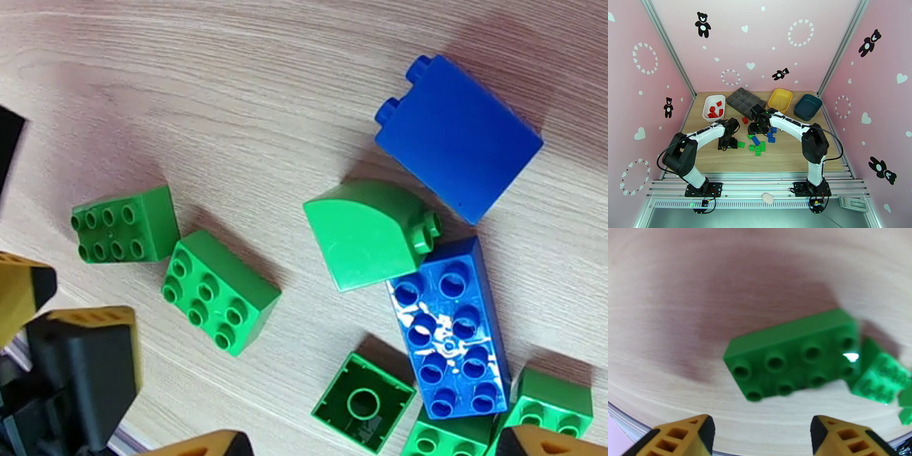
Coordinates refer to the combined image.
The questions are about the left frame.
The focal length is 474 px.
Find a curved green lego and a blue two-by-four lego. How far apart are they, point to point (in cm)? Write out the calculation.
Curved green lego: at (369, 232), depth ≈ 14.4 cm
Blue two-by-four lego: at (447, 328), depth ≈ 15.7 cm
Difference in the image plane ≈ 4.3 cm
Depth difference = 15.7 - 14.4 = 1.3 cm
Straight-line distance = √(difference in the image plane² + depth difference²) = √(4.3² + 1.3²) = 4.5 cm
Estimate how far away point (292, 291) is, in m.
0.20
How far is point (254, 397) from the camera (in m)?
0.23
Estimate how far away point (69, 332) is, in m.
0.14
